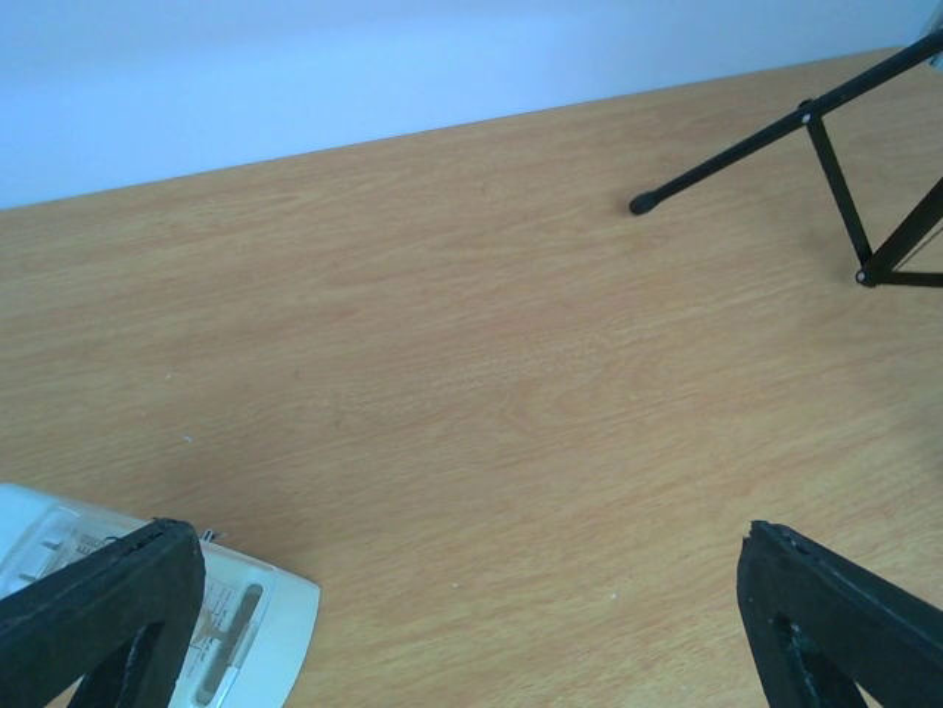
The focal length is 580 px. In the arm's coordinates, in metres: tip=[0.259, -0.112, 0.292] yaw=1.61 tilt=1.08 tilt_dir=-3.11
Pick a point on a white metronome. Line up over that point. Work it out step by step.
White metronome: pixel (254, 630)
Where the gripper would land: (458, 702)
Offset right in the image ≈ -0.104 m
Offset up in the image ≈ 0.024 m
Image right, in the arm's axes = (cos(yaw), sin(yaw)) = (cos(1.61), sin(1.61)) = (-0.039, 0.999)
Image up, in the arm's axes = (-sin(yaw), cos(yaw)) = (-0.999, -0.039)
Move = offset right · image right + offset up · image up = -0.104 · (-0.039, 0.999) + 0.024 · (-0.999, -0.039) = (-0.020, -0.105) m
Target = tip + move = (0.259, -0.112) + (-0.020, -0.105) = (0.239, -0.217) m
Distance to move = √((-0.020)² + (-0.105)²) = 0.107 m
Already lined up (within 0.02 m)? 0.107 ≥ 0.02, so no
